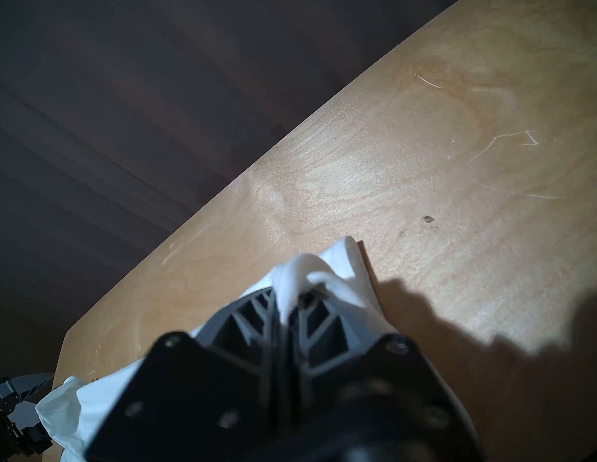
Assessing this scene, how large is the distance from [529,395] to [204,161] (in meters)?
0.945

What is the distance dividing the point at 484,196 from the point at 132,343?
390mm

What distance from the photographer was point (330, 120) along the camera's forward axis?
268mm

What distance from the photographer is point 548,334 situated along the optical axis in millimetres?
101

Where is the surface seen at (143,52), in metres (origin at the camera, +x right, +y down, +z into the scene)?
(-0.395, -0.453, 0.613)

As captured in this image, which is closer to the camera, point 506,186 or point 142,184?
point 506,186

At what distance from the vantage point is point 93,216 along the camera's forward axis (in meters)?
0.994

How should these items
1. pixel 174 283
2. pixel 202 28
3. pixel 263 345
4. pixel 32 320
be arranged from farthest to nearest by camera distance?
pixel 32 320 > pixel 202 28 > pixel 174 283 > pixel 263 345

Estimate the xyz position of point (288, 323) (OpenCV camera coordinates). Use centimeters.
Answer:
(-0.3, 3.1, 9.4)

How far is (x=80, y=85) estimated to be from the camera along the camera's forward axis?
640mm

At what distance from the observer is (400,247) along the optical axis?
16.3 cm

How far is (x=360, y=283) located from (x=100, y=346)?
438 millimetres

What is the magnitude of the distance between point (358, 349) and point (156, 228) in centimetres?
118.4

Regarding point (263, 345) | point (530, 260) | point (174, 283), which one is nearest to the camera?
point (263, 345)

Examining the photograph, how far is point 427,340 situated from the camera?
0.133m

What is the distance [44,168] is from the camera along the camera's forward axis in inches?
31.77

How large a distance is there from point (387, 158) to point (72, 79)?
879 millimetres

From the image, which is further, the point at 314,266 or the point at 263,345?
the point at 314,266

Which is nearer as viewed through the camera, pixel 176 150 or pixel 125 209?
pixel 176 150

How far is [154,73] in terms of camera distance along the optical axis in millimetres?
660

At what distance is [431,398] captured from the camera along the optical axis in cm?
5.9

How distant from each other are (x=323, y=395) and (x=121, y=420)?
0.043m

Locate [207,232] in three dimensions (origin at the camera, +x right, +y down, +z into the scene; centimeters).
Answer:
(-10.7, 0.3, 32.7)
